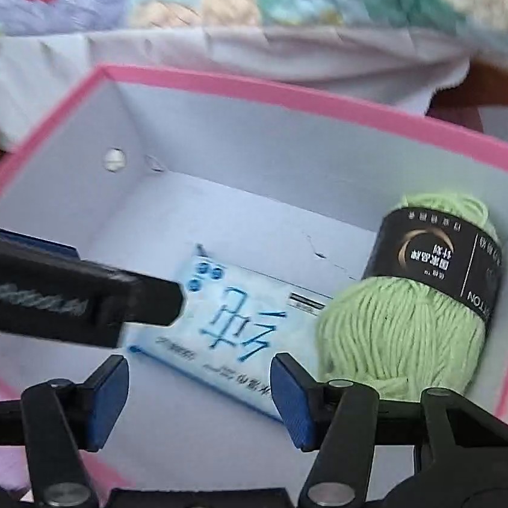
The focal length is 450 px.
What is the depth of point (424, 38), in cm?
20.7
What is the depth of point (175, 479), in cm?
23.5
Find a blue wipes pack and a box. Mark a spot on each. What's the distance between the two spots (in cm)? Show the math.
Blue wipes pack: pixel (238, 318), depth ≈ 26.0 cm
Box: pixel (151, 165), depth ≈ 36.2 cm
Difference in the image plane ≈ 12.8 cm
Depth difference = 36.2 − 26.0 = 10.2 cm
Total distance = √(difference in the image plane² + depth difference²) = √(12.8² + 10.2²) = 16.4 cm
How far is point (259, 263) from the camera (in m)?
0.29
